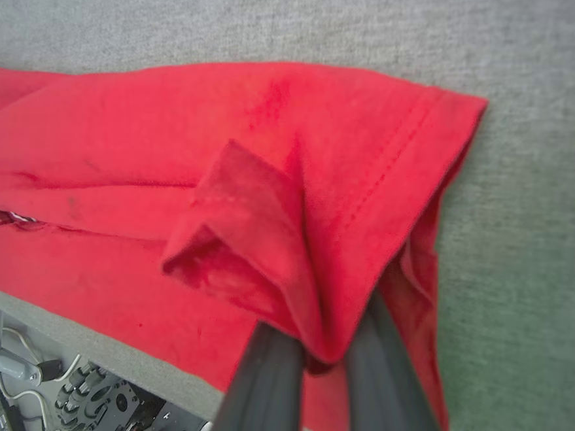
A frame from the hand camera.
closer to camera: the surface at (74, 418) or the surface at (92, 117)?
The surface at (92, 117)

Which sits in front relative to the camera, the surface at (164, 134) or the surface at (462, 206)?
The surface at (462, 206)

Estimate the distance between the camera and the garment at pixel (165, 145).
0.142 m

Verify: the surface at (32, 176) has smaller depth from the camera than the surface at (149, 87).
No

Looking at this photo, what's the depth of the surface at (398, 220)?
0.092 m

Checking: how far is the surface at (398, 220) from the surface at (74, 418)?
0.603 m

